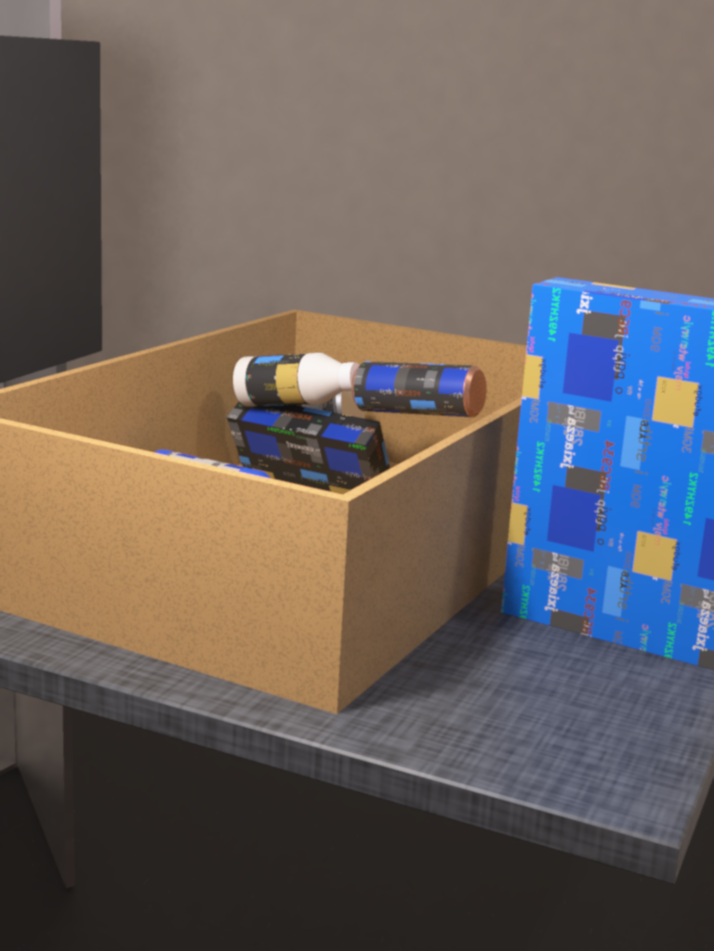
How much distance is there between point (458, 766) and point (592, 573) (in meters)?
0.271

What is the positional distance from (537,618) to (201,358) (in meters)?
0.500

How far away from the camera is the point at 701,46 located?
358.8cm

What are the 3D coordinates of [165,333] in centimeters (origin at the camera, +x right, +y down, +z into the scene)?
(-53.0, -39.4, 356.7)

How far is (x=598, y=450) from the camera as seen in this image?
42.43 inches

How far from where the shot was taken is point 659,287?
3.790 m

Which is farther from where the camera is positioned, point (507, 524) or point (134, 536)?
point (507, 524)

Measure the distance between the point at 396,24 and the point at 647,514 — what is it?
2.658 m

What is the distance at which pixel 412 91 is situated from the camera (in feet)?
11.424

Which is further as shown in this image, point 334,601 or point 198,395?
point 198,395

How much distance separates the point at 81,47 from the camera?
136.5 centimetres

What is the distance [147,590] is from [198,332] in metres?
2.618

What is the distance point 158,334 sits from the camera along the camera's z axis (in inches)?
140.31

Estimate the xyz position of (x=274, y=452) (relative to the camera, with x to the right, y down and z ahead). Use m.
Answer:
(-0.092, -0.025, 1.430)

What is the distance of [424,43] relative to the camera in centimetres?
344.8

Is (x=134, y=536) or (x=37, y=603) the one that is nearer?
(x=134, y=536)

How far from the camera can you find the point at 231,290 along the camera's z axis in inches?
140.22
